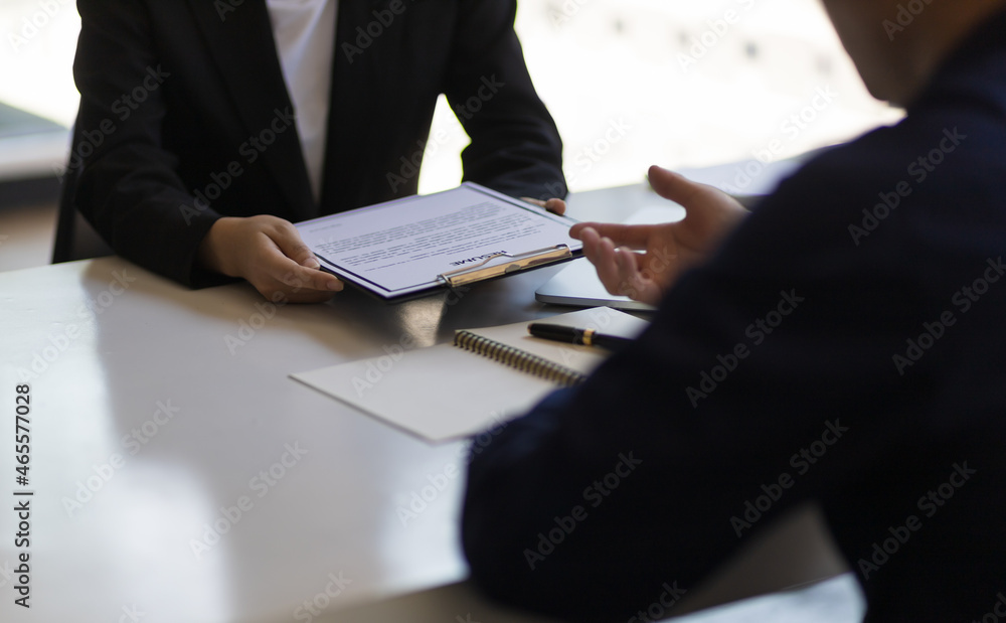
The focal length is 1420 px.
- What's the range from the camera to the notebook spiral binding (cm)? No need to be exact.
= 130
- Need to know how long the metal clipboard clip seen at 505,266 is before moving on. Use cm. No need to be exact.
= 14
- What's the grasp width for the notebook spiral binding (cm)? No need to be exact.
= 2
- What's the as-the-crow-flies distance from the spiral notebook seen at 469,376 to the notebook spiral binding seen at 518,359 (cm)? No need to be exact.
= 5
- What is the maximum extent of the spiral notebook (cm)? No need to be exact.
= 32
